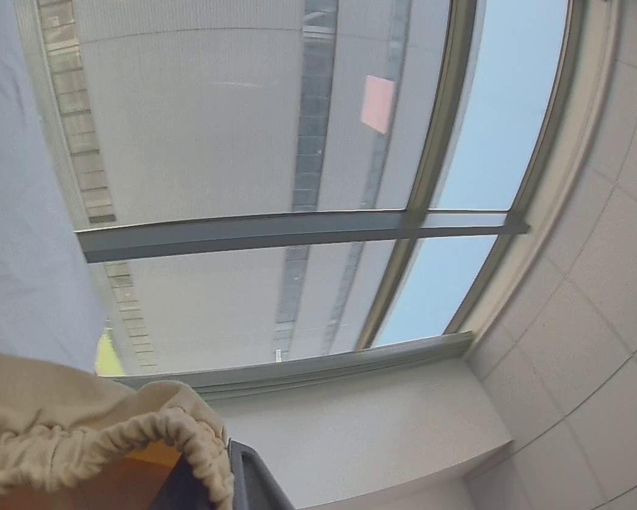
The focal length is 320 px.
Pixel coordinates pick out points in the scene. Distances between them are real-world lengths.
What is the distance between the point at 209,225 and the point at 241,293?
0.425 meters

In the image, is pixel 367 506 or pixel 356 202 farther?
pixel 367 506

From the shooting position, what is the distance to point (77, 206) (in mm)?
1072

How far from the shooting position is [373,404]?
2063 millimetres

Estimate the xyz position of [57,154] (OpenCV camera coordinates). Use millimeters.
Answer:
(-967, -423, 914)

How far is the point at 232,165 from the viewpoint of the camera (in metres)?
1.272

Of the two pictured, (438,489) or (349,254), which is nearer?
(349,254)

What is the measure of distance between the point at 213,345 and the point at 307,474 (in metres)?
0.949

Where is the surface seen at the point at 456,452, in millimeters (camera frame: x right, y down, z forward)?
(1022, 1280, 1939)

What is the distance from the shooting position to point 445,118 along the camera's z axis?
144.2cm

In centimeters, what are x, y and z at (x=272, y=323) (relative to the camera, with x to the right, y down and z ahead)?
(-25.8, 39.7, 181.3)

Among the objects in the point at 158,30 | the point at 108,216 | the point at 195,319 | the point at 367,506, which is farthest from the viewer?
the point at 367,506

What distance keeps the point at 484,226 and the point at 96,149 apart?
6.677 ft

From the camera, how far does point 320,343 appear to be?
2120mm

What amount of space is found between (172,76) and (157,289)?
0.956 metres

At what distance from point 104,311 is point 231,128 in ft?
3.374

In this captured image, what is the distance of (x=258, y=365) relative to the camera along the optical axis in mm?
1846

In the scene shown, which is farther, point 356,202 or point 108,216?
point 356,202

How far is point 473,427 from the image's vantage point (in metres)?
2.122

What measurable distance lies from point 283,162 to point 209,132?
1.126 feet

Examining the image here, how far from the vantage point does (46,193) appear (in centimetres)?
76.3

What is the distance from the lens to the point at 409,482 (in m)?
1.737

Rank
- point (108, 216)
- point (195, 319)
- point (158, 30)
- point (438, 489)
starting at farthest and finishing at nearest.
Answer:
point (438, 489) > point (195, 319) > point (108, 216) > point (158, 30)
